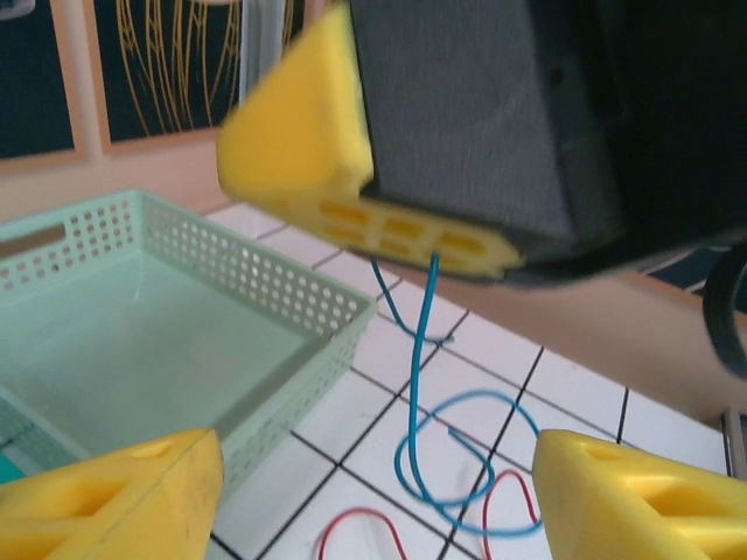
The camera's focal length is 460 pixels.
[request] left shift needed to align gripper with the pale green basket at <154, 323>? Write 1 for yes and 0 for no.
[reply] 1
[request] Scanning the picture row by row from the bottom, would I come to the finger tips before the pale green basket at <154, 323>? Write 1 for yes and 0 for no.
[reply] 1
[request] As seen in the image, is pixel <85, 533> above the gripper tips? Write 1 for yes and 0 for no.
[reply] 0
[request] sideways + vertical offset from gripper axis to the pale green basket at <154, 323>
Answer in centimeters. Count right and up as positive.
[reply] -22.2, -17.1
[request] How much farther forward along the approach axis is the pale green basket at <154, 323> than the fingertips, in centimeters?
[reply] 32.7
